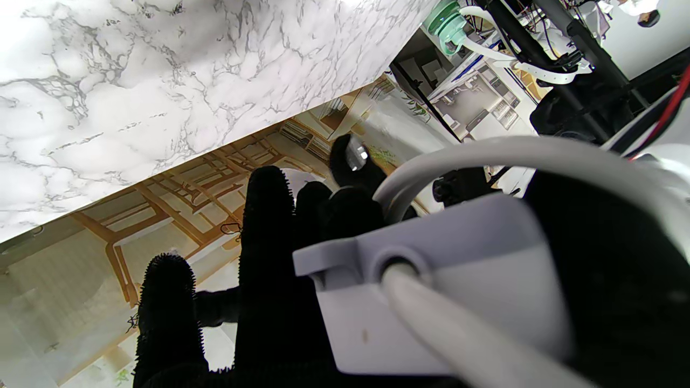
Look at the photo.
Operator: Range to the spot at pixel (305, 63)? [cm]
Robot: 49.6cm.
Operator: the spot at pixel (185, 217) or the spot at pixel (351, 122) nearer to camera
Robot: The spot at pixel (185, 217).
Operator: Check: the spot at pixel (15, 350) nearer than 24cm to camera? (Y/N)
Robot: N.
Operator: How far into the scene is the spot at pixel (486, 97), counting from the camera? [cm]
Robot: 272.5cm.
